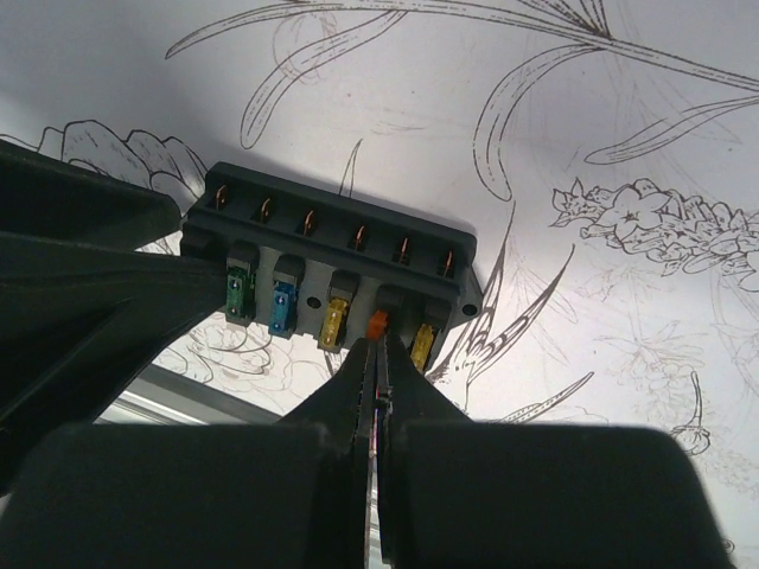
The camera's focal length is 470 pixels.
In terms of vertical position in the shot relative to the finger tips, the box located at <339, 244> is further up.
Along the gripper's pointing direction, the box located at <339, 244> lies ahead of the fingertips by 2.4 cm.
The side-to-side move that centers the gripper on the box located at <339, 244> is 0.8 cm to the left.
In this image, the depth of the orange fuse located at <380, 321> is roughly 14.3 cm.
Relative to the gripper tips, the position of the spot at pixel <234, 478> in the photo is lower.
